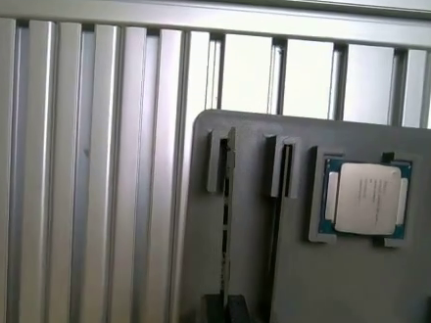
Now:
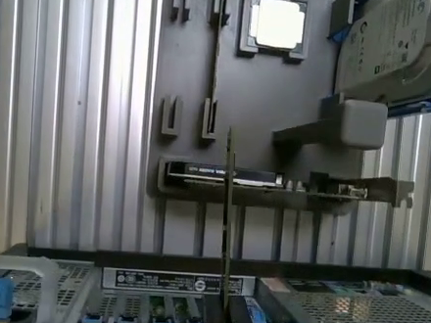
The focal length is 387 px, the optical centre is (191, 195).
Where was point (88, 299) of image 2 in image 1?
out of view
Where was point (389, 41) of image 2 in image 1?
out of view
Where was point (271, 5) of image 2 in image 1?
[358, 172]
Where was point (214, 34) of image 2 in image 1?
[269, 212]
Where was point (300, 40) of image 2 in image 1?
[401, 220]
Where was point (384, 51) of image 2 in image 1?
out of view
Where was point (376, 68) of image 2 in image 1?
out of view
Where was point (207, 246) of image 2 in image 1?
out of view
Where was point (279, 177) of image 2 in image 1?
out of view
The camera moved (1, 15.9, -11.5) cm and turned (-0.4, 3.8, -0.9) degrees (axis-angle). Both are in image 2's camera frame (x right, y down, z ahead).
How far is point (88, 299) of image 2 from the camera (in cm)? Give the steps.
Same point in image 1: out of view, so can't triangulate
Estimated depth ~ 27.4 cm
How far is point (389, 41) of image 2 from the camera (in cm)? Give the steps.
Same point in image 1: out of view, so can't triangulate
Estimated depth ~ 28.9 cm
